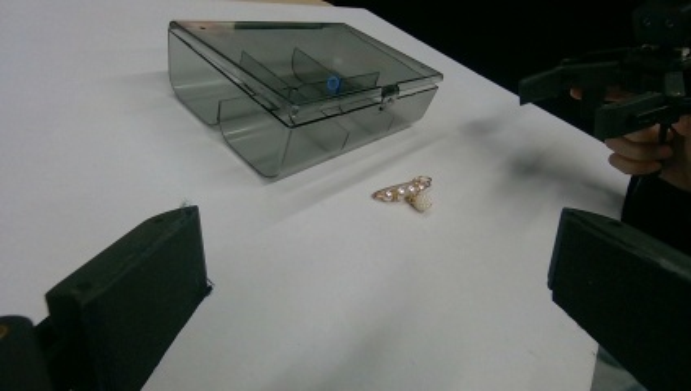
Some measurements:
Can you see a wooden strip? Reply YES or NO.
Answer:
NO
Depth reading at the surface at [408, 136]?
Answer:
12.8 inches
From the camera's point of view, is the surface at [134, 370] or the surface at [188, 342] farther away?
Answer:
the surface at [188, 342]
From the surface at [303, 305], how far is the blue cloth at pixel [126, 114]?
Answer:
not in the image
